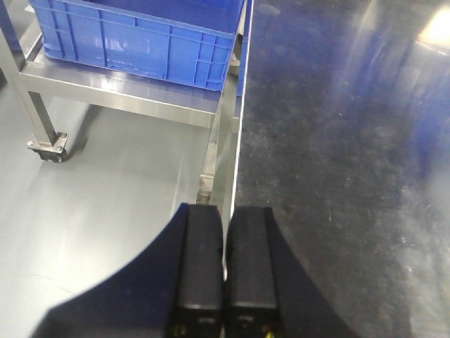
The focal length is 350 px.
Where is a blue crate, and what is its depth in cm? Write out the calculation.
Position in the image: (178, 41)
Endpoints: (43, 45), (233, 45)
Span in the image = 233 - 43 = 190 px
Physical span: about 41.1 cm
Depth = focal length * physical span / span in the image = 350 * 41.1 / 190 = 75.7 cm
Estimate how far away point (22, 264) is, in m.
0.931
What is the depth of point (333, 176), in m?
0.274
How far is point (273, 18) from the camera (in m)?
0.359
